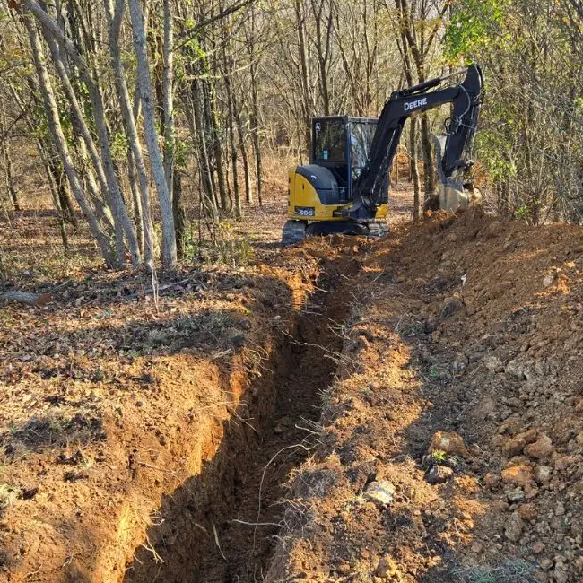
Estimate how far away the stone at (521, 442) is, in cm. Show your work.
Edges: (503, 453), (538, 433)
True span ≈ 32.0 cm
Apparent span = √((538 - 503)² + (453 - 433)²) = 40 px
Focal length ≈ 510 px
Distance = focal length × true span / apparent span = 510 × 32.0 / 40 = 408.0 cm
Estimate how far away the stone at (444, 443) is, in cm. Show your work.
Edges: (427, 449), (466, 451)
True span ≈ 32.1 cm
Apparent span = √((466 - 427)² + (451 - 449)²) = 39 px
Distance = focal length × true span / apparent span = 510 × 32.1 / 39 = 419.8 cm
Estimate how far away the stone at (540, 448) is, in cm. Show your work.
Edges: (526, 455), (550, 438)
True span ≈ 22.6 cm
Apparent span = √((550 - 526)² + (455 - 438)²) = 29 px
Distance = focal length × true span / apparent span = 510 × 22.6 / 29 = 397.4 cm
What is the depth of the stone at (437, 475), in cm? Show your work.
Edges: (425, 474), (453, 474)
True span ≈ 21.3 cm
Apparent span = 453 - 425 = 28 px
Distance = focal length × true span / apparent span = 510 × 21.3 / 28 = 388.0 cm
